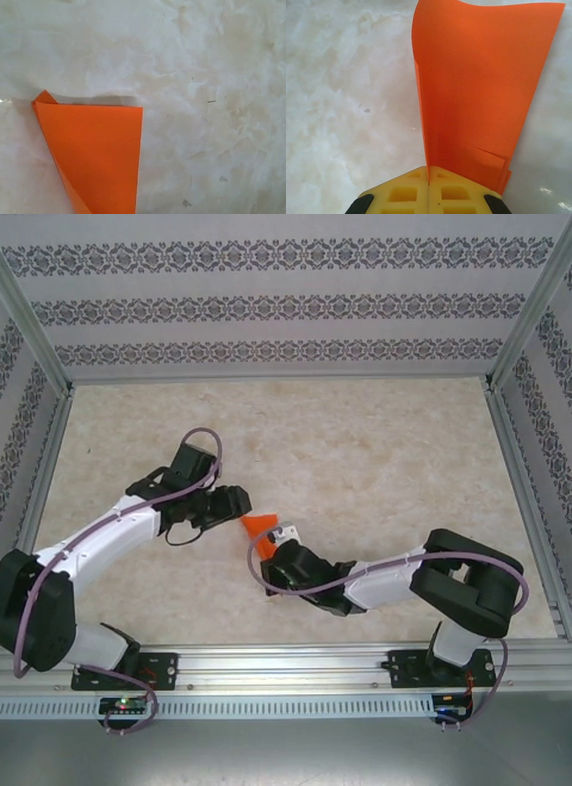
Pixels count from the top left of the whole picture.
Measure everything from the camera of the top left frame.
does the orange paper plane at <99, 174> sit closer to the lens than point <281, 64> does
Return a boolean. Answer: true
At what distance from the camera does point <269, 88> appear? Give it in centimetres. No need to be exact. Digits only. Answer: 33
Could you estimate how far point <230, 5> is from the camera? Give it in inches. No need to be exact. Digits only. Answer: 11
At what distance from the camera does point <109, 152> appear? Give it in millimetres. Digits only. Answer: 198
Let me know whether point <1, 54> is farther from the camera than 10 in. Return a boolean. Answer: false
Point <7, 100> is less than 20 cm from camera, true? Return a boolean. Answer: true
